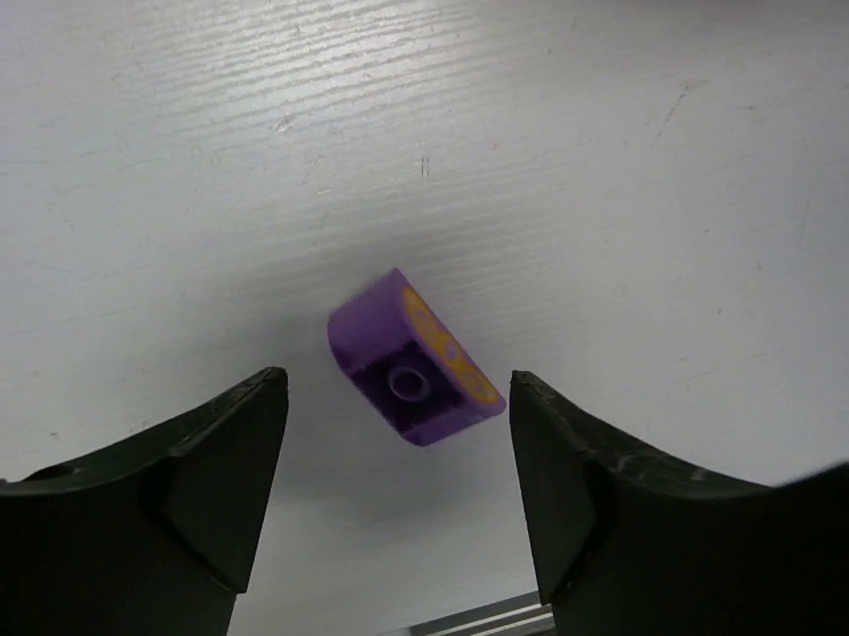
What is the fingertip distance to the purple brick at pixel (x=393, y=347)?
0.023 meters

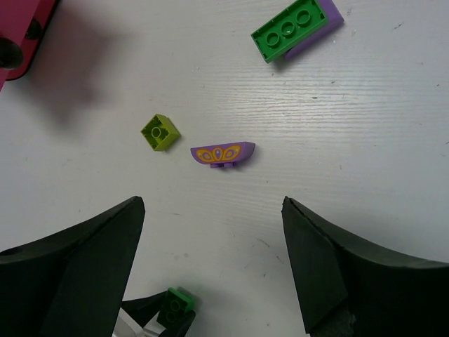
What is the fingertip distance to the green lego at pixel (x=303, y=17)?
0.206 meters

